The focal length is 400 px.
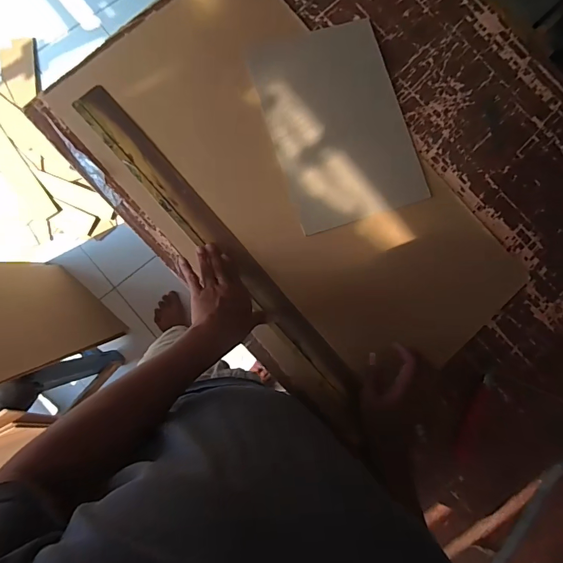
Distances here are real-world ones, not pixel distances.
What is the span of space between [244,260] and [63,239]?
1.16 m

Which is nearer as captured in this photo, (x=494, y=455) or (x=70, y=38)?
(x=494, y=455)

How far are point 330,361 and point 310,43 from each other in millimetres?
549

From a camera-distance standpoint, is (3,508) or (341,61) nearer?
(3,508)

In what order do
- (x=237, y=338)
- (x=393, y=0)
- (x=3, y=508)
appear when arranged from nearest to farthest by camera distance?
(x=3, y=508) < (x=237, y=338) < (x=393, y=0)

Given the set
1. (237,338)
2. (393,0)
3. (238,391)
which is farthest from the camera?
(393,0)

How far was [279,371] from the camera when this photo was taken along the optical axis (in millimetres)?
650

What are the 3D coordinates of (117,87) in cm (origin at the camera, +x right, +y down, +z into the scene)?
(-27.6, -32.6, 67.2)

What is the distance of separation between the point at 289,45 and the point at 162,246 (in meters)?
0.41

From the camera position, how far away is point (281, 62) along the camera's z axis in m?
0.70

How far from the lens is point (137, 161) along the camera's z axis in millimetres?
661

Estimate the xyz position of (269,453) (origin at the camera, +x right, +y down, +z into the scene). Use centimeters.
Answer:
(-1.0, 14.2, 33.1)

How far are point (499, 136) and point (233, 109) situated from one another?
48.7 cm

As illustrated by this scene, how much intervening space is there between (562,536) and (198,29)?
1.06 meters

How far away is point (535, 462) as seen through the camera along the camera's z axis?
67.3cm

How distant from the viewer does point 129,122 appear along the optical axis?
66.9cm

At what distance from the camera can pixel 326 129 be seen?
0.70m

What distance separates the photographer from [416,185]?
27.28 inches

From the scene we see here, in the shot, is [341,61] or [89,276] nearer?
[341,61]

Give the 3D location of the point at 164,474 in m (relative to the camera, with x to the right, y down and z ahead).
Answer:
(-0.083, 0.137, 0.283)

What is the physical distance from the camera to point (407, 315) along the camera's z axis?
68.5 cm

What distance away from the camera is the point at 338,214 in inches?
27.36

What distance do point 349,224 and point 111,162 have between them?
0.41 meters
